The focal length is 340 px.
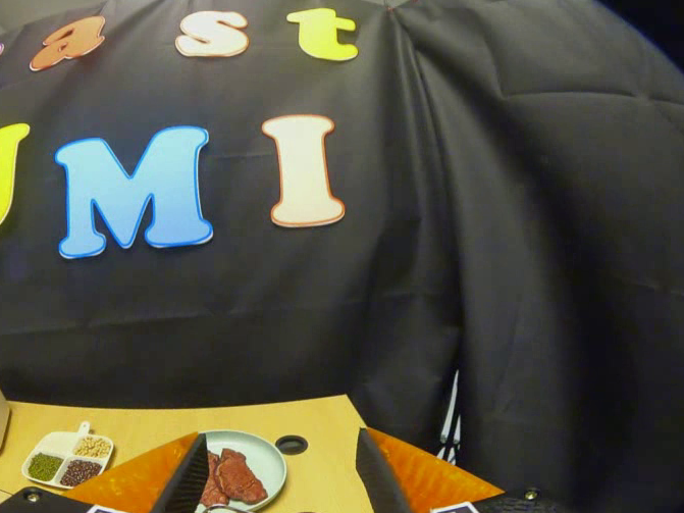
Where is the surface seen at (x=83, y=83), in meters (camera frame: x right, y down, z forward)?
(-0.566, -0.514, 0.487)

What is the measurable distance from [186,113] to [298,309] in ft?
1.830

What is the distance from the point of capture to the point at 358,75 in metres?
0.743

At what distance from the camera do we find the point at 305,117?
0.695 m

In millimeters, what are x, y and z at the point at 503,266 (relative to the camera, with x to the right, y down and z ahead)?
(324, 12, 600)

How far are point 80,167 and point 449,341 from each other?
0.932m

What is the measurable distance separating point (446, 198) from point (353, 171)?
222 millimetres

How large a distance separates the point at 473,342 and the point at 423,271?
0.219 metres

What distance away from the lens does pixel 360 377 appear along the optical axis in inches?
29.30

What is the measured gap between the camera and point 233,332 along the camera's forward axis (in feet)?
2.134

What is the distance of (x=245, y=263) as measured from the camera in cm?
65.8

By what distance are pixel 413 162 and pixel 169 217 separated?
572 mm

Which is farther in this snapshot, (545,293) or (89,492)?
(545,293)

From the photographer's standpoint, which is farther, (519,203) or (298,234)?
(298,234)

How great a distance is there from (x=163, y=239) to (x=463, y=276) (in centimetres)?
62.4

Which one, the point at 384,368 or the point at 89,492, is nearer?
the point at 89,492

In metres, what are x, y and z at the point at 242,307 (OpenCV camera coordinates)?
(-0.208, 0.120, 0.656)

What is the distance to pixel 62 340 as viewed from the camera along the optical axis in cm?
50.0

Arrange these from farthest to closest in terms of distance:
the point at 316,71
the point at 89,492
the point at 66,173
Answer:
the point at 316,71, the point at 66,173, the point at 89,492

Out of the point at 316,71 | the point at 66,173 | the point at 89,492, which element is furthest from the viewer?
the point at 316,71

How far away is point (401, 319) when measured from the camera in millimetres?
747

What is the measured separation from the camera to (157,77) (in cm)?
56.7

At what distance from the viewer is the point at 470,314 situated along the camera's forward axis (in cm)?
62.9
